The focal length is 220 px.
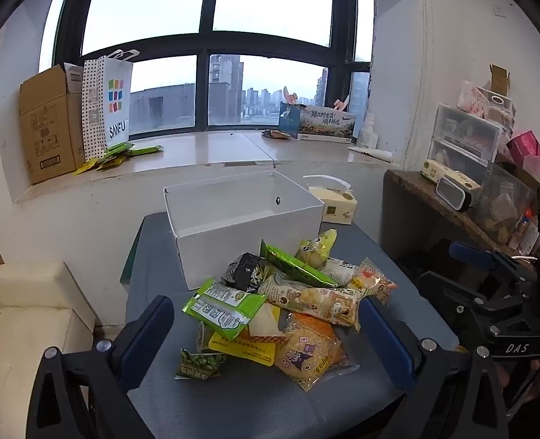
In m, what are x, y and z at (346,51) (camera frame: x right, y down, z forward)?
(0.422, -0.940, 0.935)

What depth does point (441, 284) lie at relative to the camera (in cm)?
11.3

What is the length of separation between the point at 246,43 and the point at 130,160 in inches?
30.31

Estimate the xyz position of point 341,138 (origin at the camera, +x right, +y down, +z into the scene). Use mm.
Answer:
(345, -395, 999)

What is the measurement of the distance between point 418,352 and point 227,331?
0.777 ft

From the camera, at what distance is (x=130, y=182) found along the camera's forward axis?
517 millimetres

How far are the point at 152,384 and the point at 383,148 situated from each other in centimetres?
107.2

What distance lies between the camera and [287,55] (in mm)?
917

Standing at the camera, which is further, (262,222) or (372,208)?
(372,208)

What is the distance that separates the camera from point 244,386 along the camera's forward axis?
0.776 feet

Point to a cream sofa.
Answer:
(24, 326)

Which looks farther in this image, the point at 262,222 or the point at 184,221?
the point at 184,221

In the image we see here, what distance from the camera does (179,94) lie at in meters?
0.911

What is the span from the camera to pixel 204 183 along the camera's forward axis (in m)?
0.504

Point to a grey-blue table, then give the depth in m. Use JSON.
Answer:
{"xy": [257, 410], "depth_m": 0.208}

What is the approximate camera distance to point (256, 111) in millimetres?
1081

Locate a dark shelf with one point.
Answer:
(466, 224)

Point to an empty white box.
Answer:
(243, 220)

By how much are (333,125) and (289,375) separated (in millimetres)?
990

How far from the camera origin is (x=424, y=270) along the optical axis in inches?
44.29

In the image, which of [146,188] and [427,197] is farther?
[427,197]
